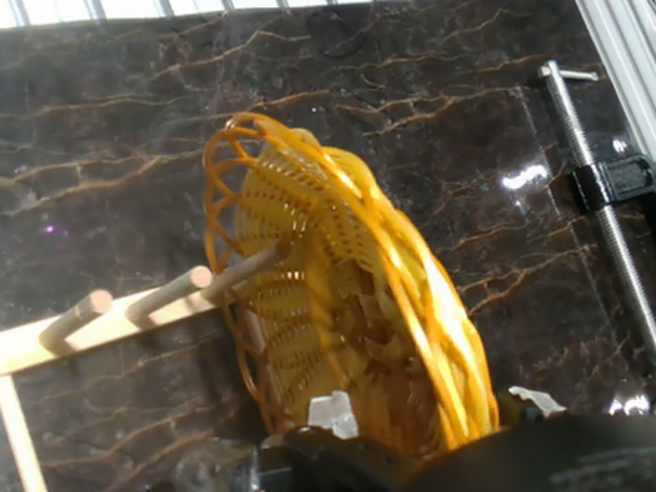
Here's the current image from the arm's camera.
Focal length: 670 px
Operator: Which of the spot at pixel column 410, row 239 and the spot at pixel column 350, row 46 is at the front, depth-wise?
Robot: The spot at pixel column 410, row 239.
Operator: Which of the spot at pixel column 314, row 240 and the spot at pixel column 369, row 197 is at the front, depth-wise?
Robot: The spot at pixel column 369, row 197.
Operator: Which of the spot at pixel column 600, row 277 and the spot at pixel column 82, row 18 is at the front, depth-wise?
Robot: The spot at pixel column 82, row 18.
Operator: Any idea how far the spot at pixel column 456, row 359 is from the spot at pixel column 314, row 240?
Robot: 11.8 centimeters.
